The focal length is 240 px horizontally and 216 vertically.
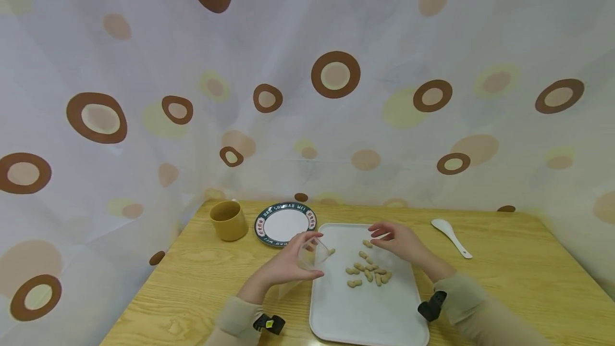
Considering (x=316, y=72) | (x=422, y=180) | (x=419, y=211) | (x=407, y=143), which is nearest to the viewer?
(x=316, y=72)

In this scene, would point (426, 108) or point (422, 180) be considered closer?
point (426, 108)

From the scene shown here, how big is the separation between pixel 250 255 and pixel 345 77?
20.41 inches

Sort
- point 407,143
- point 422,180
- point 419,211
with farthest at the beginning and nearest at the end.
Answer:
point 419,211, point 422,180, point 407,143

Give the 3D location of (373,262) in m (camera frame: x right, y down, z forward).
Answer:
(0.169, 0.233, 0.564)

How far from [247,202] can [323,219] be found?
0.257 metres

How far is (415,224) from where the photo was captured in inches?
25.76

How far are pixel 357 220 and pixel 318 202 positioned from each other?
0.454 feet

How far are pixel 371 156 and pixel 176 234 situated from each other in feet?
1.950

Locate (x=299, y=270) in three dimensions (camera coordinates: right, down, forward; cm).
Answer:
(-0.5, 19.4, 43.1)

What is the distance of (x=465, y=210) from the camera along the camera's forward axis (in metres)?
0.680

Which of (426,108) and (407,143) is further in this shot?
(407,143)

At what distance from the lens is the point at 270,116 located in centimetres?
57.4

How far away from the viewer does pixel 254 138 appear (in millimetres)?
622

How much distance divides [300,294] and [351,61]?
1.784 ft

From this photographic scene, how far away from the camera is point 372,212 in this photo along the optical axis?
0.723m

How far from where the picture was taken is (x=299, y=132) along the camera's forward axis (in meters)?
0.594

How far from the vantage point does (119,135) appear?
1.493 ft

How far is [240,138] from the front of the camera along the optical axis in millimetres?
630

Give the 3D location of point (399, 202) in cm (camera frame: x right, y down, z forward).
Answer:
(29.1, 9.3, 71.0)

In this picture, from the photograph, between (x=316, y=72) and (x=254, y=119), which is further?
(x=254, y=119)

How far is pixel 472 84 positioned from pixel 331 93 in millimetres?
277

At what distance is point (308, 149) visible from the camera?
624 mm
